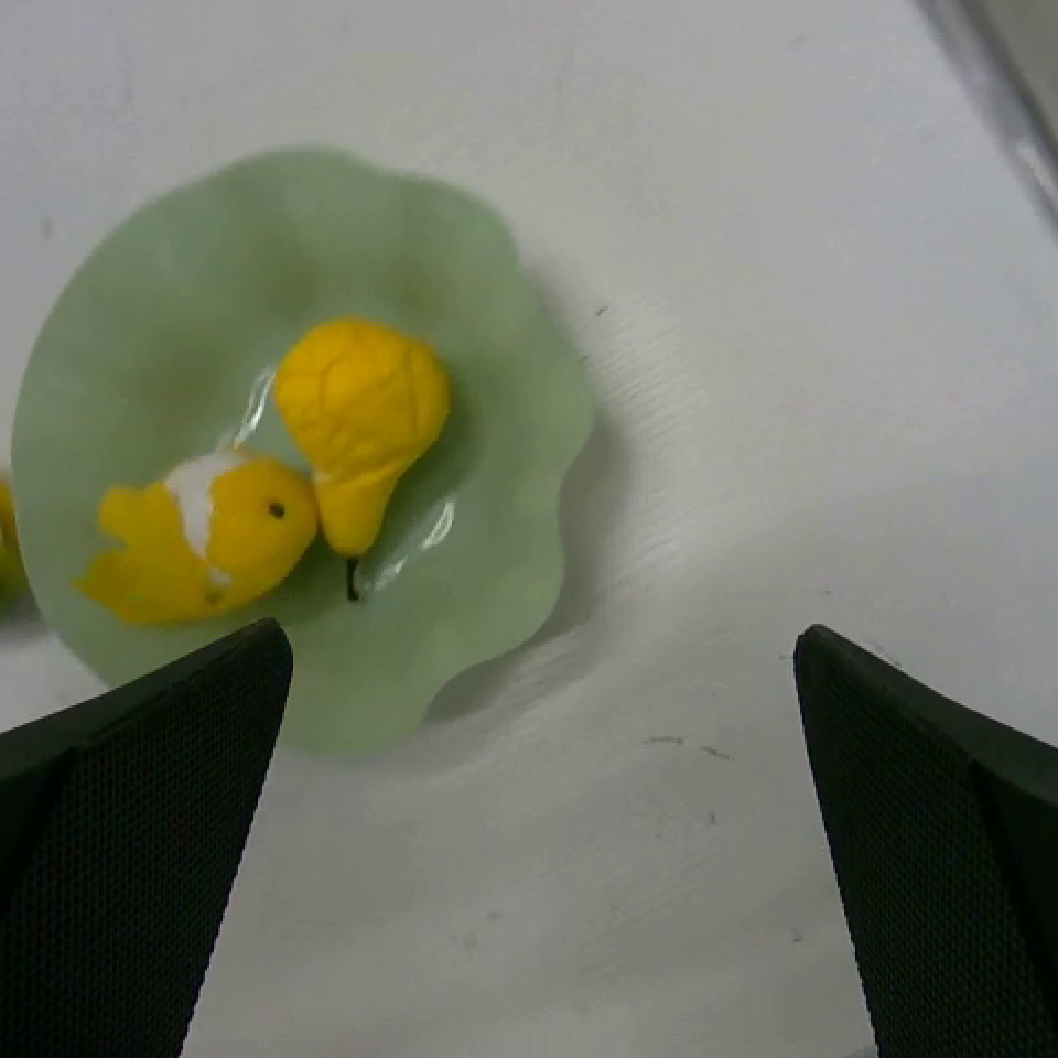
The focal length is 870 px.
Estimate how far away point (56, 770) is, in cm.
8.4
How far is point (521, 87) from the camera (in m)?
0.348
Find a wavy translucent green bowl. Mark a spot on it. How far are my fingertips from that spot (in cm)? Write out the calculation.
Where the fingertips would meet: at (539, 638), depth ≈ 14.9 cm
Wavy translucent green bowl: at (162, 342), depth ≈ 33.4 cm
Ahead = object depth - fingertip depth = 33.4 - 14.9 = 18.5 cm
Right of the fingertips ≈ -15.5 cm
Down from the fingertips ≈ -9.4 cm
Distance = √(ahead² + right² + down²) = √(18.5² + (-15.5)² + (-9.4)²) = 25.9 cm
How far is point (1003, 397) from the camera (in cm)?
32.5
